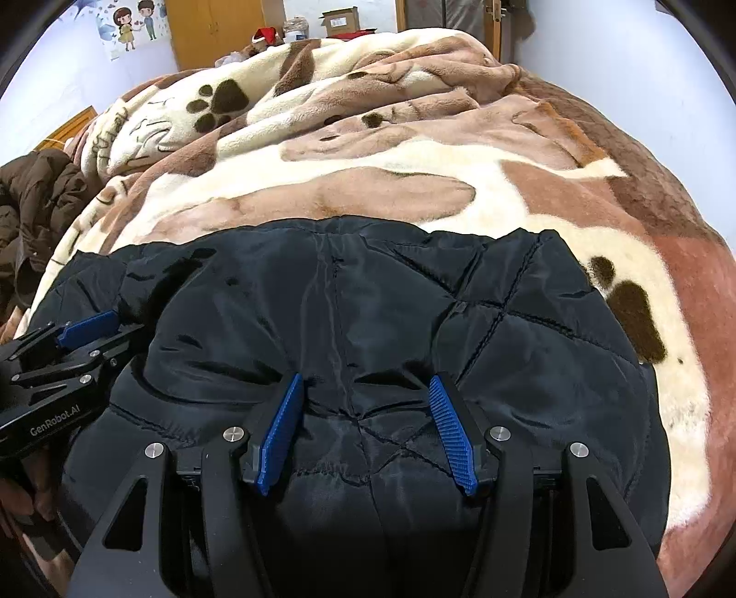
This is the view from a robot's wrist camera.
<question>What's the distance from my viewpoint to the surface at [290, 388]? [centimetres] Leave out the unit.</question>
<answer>10.1</answer>
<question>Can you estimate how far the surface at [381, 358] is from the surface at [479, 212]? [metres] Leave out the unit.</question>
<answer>0.177</answer>
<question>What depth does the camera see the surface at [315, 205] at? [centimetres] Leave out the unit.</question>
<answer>25.5</answer>
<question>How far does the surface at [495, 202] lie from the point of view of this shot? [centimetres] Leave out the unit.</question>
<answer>23.1</answer>
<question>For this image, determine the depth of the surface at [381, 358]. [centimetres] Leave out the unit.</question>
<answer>11.8</answer>
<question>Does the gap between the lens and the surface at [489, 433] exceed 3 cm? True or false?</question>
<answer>True.</answer>
